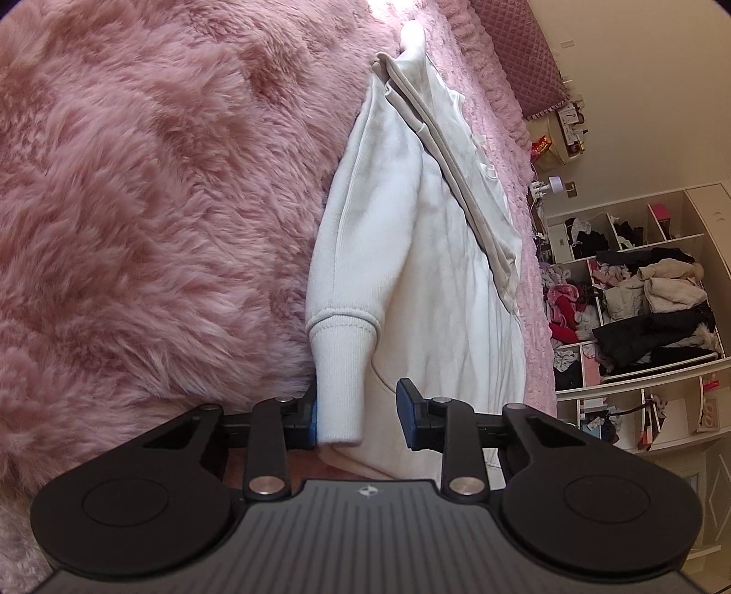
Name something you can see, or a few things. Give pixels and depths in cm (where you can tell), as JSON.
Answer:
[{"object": "white sweatshirt", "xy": [425, 274]}, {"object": "pink furry bed", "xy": [160, 206], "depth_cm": 9.9}]

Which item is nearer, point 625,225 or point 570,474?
point 570,474

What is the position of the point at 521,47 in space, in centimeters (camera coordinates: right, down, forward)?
(94.7, -155.9, 147.1)

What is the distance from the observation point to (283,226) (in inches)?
5.86

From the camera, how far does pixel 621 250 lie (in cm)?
230.6

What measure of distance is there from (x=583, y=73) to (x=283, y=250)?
270.4 centimetres

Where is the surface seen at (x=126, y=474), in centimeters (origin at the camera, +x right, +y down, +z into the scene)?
(-5.1, 3.6, 5.3)

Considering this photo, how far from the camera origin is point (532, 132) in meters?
1.915

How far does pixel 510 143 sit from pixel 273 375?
173.9 cm

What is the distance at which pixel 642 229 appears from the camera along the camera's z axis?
7.958 feet

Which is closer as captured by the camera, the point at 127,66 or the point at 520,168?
the point at 127,66

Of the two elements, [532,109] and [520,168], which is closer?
[520,168]

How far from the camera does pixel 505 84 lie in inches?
63.32

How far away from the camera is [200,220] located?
0.374ft

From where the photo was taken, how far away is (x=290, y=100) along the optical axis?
0.524ft

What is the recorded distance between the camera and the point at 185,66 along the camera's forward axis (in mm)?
104

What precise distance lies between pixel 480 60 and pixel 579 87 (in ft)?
3.652

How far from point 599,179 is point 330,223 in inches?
122.84
